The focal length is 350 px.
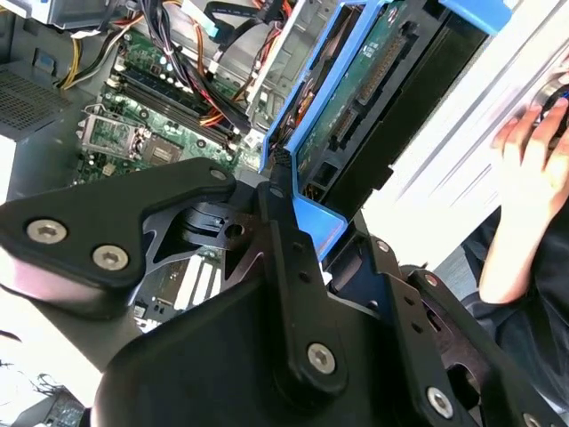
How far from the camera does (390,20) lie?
0.110 metres

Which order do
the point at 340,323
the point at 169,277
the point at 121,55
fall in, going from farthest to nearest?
1. the point at 169,277
2. the point at 121,55
3. the point at 340,323

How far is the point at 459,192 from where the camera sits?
1.625 feet

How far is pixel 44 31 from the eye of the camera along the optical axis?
385mm

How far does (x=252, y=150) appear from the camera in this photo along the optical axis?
1.469 feet

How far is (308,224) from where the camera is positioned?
0.130 m

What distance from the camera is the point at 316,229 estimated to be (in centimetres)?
13.1

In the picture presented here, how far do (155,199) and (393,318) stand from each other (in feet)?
0.210

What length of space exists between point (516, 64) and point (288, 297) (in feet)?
1.550

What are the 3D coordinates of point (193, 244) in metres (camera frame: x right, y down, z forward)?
(-0.027, 0.010, 0.108)

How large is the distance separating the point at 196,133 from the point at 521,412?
1.369 feet

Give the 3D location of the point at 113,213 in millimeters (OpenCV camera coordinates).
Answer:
(-37, 0, 76)

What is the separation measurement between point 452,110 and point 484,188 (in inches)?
5.11

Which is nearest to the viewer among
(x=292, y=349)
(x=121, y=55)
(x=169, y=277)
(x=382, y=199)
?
(x=292, y=349)

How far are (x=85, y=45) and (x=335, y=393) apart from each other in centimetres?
45.9

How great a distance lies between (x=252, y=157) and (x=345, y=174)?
0.334m

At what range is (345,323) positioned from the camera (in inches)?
3.26

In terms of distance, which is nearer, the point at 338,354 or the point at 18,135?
the point at 338,354

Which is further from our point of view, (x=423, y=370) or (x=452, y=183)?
(x=452, y=183)

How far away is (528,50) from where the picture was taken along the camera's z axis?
1.316ft

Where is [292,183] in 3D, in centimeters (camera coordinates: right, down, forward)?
(0.4, -1.1, 13.6)

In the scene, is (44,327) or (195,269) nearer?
(44,327)

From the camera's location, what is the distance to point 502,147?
1.446 ft
